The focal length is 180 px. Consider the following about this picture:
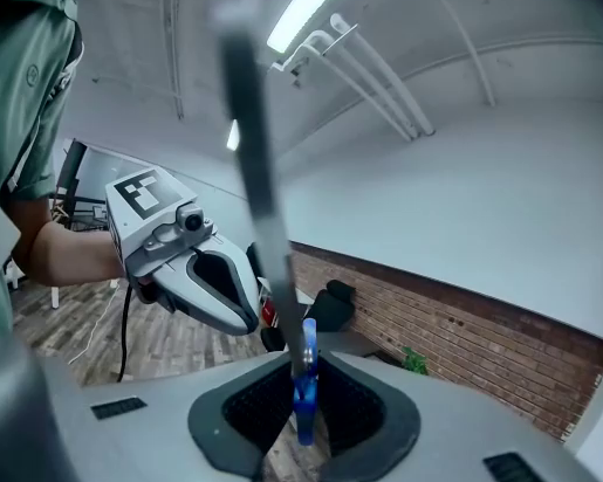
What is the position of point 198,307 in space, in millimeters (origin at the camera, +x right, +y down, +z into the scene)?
(-90, 55, 134)

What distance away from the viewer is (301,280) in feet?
8.495

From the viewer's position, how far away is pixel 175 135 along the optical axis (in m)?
3.529

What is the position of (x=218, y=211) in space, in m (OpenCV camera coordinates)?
(-2.046, -0.767, 4.184)

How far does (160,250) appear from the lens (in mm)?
144

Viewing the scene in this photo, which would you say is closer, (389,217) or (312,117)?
(389,217)

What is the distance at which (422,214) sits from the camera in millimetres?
1271

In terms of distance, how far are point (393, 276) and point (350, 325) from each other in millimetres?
657

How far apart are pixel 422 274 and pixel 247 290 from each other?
4.415ft

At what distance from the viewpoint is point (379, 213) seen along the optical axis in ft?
5.401

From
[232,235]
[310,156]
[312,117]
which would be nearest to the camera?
[312,117]

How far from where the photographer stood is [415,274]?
117.3 cm

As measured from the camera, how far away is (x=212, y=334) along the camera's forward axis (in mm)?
1827

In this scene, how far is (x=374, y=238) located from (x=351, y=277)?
1.659ft

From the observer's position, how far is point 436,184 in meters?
1.233

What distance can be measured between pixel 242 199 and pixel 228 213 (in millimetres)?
504

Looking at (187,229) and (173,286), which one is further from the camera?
(187,229)
